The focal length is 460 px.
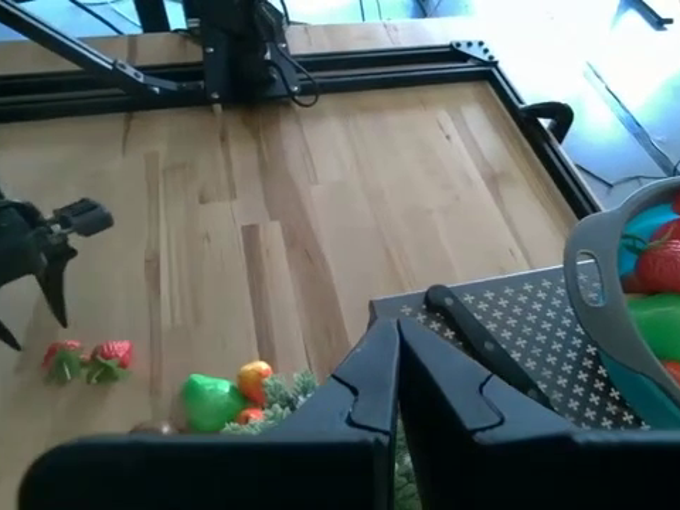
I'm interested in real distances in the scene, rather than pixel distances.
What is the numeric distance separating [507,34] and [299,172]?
2.355 meters

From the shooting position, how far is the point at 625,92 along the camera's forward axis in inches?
86.63

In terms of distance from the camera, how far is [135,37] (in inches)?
28.28

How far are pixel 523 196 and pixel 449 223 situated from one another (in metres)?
0.113

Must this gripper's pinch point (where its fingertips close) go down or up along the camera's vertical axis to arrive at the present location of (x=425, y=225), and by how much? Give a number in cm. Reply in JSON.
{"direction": "up", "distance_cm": 5.3}

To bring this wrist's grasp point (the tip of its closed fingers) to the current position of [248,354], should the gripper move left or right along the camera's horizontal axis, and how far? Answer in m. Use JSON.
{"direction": "left", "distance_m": 0.101}

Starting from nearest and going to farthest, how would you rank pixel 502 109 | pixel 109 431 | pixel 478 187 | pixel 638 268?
1. pixel 638 268
2. pixel 109 431
3. pixel 478 187
4. pixel 502 109

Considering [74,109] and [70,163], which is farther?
[74,109]

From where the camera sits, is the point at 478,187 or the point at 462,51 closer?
the point at 478,187

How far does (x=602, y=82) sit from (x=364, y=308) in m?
2.378

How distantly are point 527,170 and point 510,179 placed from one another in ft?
0.106

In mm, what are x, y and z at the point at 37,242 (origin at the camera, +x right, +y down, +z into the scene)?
(-213, -8, 330)

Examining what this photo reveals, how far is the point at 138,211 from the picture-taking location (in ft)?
1.732

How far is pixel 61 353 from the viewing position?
0.403 meters

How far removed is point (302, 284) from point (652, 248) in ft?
1.041

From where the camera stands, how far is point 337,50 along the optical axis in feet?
2.381

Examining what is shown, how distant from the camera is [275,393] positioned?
1.021 ft

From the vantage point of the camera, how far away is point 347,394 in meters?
0.067

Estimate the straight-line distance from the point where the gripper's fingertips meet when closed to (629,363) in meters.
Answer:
0.175

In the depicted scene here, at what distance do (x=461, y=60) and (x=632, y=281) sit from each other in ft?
1.821

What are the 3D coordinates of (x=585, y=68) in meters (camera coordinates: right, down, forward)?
(1.269, -0.962, 2.293)

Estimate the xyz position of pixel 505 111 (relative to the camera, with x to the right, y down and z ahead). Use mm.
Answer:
(247, -214, 671)

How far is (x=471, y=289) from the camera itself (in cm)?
33.3

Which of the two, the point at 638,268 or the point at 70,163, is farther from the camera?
the point at 70,163

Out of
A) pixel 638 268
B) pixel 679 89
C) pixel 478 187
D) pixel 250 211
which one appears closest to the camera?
pixel 638 268

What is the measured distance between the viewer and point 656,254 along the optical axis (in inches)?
10.28

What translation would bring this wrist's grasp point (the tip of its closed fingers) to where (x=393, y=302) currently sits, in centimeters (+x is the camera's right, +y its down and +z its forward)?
(2.3, 1.5, 21.5)
